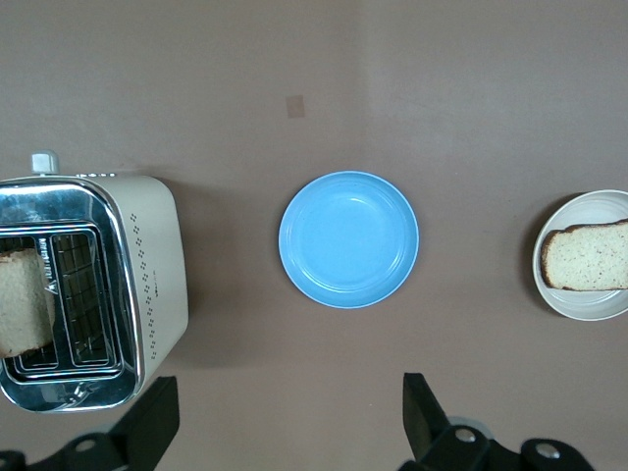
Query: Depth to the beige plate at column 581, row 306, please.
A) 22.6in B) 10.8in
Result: A) 22.6in
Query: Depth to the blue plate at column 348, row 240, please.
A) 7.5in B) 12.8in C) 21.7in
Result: C) 21.7in
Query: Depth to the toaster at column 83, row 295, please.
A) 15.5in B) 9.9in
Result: A) 15.5in
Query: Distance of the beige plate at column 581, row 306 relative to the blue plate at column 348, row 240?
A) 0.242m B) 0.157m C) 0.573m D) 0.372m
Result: D) 0.372m
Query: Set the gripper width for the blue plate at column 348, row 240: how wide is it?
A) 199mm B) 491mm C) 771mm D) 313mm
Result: A) 199mm
